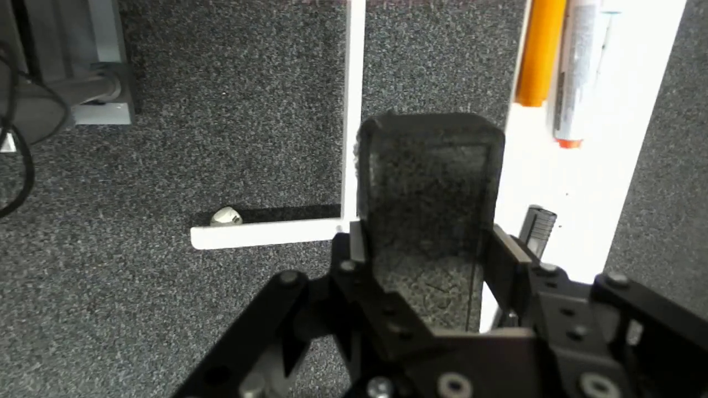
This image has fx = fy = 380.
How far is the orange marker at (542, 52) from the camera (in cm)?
21.2
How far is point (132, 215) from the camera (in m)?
0.95
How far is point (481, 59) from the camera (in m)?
1.05
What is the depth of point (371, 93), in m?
1.00
